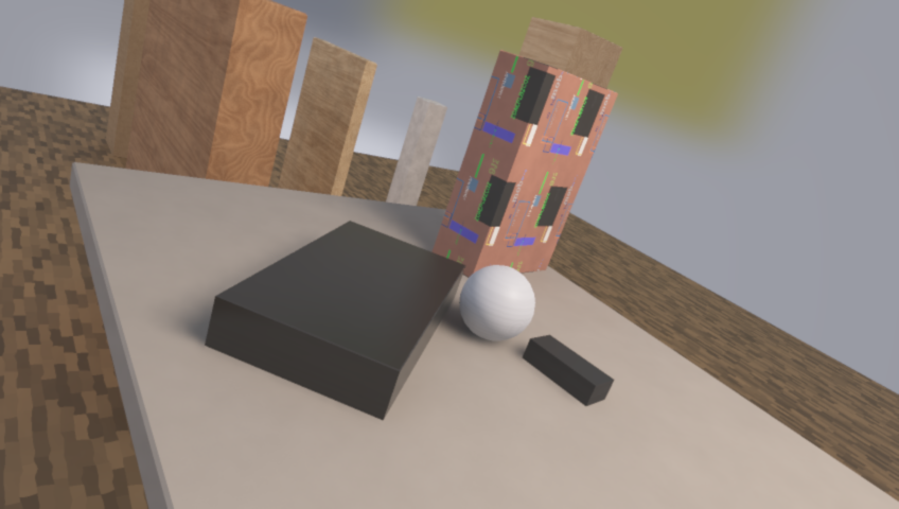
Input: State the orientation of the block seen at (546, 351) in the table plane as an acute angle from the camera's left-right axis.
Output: 47°
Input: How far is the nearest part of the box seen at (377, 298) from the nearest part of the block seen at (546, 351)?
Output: 3.3 in
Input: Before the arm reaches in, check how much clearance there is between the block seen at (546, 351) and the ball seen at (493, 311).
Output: 0.4 in
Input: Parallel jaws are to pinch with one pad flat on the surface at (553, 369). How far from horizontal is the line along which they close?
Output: 0°
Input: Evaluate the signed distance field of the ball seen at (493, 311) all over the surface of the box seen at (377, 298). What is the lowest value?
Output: 0.3 in
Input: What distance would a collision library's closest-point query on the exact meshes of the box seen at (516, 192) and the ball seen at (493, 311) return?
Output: 4.0 in
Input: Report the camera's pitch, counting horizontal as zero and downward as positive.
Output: 18°
